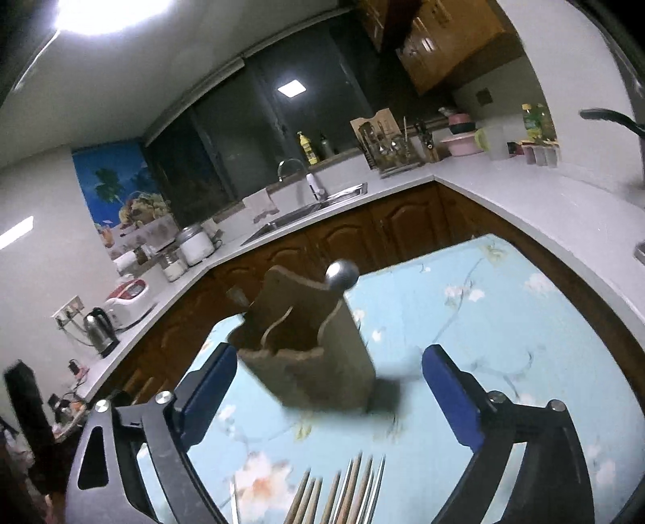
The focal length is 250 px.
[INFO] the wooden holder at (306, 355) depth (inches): 9.5
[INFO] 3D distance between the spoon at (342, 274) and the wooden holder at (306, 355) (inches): 3.7
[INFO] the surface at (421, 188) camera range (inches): 42.9
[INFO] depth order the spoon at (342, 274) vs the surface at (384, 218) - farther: surface at (384, 218)
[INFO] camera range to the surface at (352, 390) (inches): 10.0
